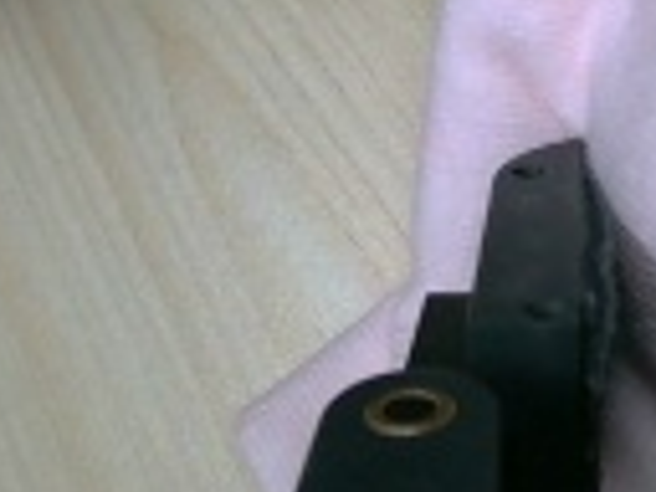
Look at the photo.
Report the depth value at the surface at (458, 366). Answer in inches. Round it. Format: JSON
Answer: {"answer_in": 3}
Looking at this photo, what's the depth of the surface at (627, 110)? Answer in inches. Round it. Format: JSON
Answer: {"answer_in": 3}
What's the range from the camera to the surface at (151, 64)? Answer in inches. Round it. Format: JSON
Answer: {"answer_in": 7}
